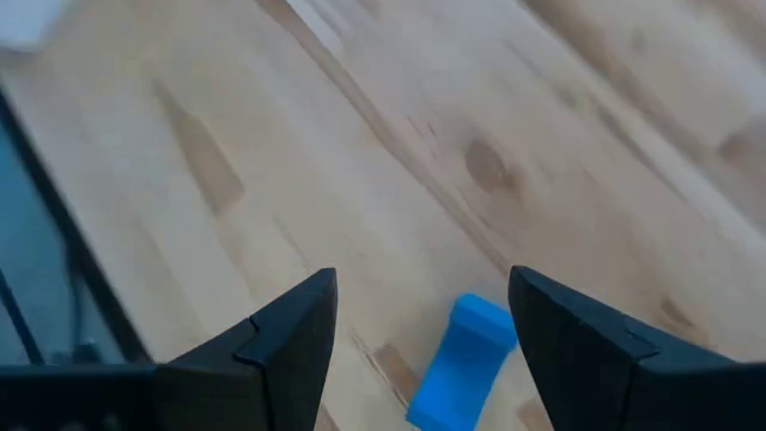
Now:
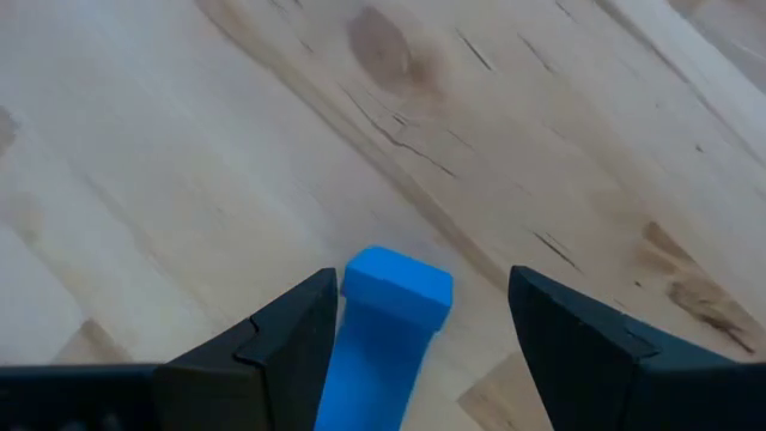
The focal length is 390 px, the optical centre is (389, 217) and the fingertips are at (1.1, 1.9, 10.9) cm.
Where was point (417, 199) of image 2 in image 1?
[500, 264]
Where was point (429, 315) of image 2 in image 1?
[504, 341]
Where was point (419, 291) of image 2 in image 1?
[495, 321]
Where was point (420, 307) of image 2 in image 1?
[499, 335]
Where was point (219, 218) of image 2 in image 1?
[362, 261]
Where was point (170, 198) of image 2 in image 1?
[332, 243]
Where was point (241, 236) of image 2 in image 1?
[376, 275]
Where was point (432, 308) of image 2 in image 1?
[505, 333]
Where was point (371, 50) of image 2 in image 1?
[479, 166]
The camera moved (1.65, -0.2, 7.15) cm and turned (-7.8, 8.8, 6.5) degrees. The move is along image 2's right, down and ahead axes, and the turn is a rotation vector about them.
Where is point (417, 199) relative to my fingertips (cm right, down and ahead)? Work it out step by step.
In image 1: (500, 264)
Lens distortion: small
Without the rotation = (500, 264) rotated by (7.8, -8.8, -6.5) degrees = (439, 201)
Parallax in x = 439 - 417 = 22 px
Pixels from centre = 439 - 389 = 50 px
Depth = (focal length * move right - pixels from centre * move ahead) / parallax = (390 * 1.65 - 50 * 7.15) / 22 = (643.5 - 357.5) / 22 = 286 / 22 = 13.0 cm
Right of the camera = (x - centre x) * depth / focal length = (417 - 389) * 13.0 / 390 = 0.9 cm
Down from the camera = (y - centre y) * depth / focal length = (199 - 217) * 13.0 / 390 = -0.6 cm
From the fingertips = (right, down, depth) - fingertips = (0.9, -0.6, 13.0) - (1.1, 1.9, 10.9) = (-0.2, -2.5, 2.1) cm
Between the fingers? no
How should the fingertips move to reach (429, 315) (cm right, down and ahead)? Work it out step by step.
In image 1: (504, 341)
Lens distortion: small
Without the rotation = (504, 341) rotated by (7.8, -8.8, -6.5) degrees = (448, 272)
Parallax in y = 272 - 315 = -43 px
Pixels from centre = 272 - 217 = 55 px
Depth = (focal length * move down - pixels from centre * move ahead) / parallax = (390 * (-0.2) - 55 * 7.15) / (-43) = (-78 - 393.25) / (-43) = -471.25 / (-43) = 11.0 cm
Right of the camera = (x - centre x) * depth / focal length = (429 - 389) * 11.0 / 390 = 1.1 cm
Down from the camera = (y - centre y) * depth / focal length = (315 - 217) * 11.0 / 390 = 2.8 cm
From the fingertips = (right, down, depth) - fingertips = (1.1, 2.8, 11.0) - (1.1, 1.9, 10.9) = (0.0, 0.9, 0.1) cm
Between the fingers? yes
